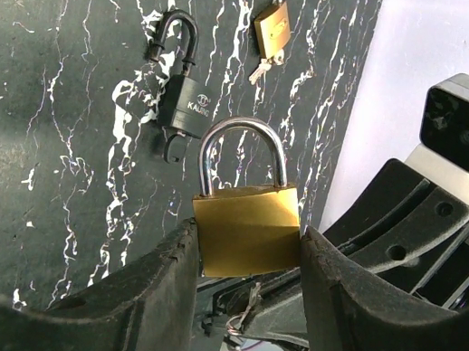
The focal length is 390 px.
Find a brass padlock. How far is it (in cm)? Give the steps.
Location: (247, 218)
Edges: (233, 116), (255, 273)
Size in the image = sqrt((255 - 233)^2 + (273 - 116)^2) = 159 px
True size: about 5.6 cm
Depth = focal length * true size / size in the image = 390 * 5.6 / 159 = 13.7 cm
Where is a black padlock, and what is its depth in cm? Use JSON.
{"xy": [186, 99], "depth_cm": 34.8}
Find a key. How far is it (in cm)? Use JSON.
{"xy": [263, 67], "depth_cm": 46.8}
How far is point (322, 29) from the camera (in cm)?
56.5
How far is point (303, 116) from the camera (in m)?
0.601
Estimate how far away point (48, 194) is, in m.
0.292
